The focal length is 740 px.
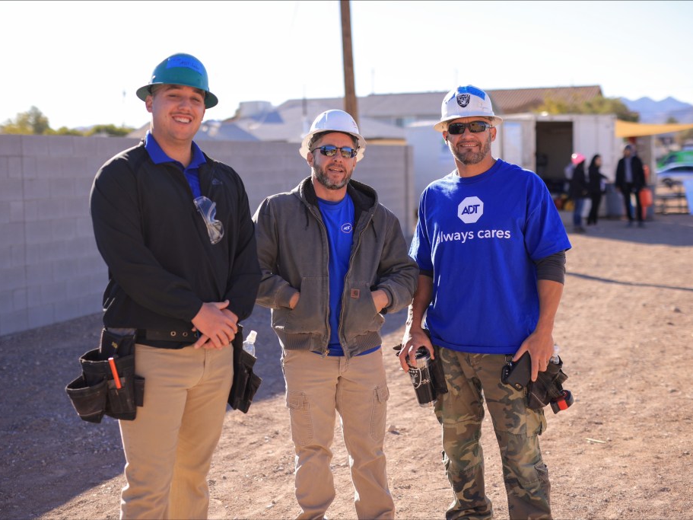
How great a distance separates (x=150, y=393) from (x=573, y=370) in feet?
16.7

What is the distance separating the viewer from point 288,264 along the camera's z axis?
3462 millimetres

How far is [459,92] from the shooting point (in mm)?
3614

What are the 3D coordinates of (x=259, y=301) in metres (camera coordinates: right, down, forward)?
(-0.40, 0.19, 3.39)

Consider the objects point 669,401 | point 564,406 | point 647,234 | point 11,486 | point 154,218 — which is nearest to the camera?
point 154,218

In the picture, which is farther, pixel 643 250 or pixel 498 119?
pixel 643 250

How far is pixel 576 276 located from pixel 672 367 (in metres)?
5.78

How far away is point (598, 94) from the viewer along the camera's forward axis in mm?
76565

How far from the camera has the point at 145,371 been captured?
2827mm

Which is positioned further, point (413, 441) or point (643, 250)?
point (643, 250)

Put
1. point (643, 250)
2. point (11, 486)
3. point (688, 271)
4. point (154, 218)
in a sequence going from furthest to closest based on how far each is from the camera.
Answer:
point (643, 250), point (688, 271), point (11, 486), point (154, 218)

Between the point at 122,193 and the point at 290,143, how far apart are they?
10395 mm

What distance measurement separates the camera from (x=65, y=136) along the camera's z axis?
29.0 ft

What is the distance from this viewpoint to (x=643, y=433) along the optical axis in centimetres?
526

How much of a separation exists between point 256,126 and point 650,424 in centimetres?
3242

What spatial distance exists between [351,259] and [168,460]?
1.21 meters

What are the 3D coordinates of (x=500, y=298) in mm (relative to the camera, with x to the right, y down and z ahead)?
(721, 181, 3456)

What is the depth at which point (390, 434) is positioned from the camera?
17.9 feet

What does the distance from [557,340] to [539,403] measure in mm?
5021

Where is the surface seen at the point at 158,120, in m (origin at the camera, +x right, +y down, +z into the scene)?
(-0.74, -0.54, 2.88)

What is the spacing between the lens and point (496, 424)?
3.47 meters

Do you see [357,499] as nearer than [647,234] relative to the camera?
Yes

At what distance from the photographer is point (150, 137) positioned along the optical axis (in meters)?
2.91
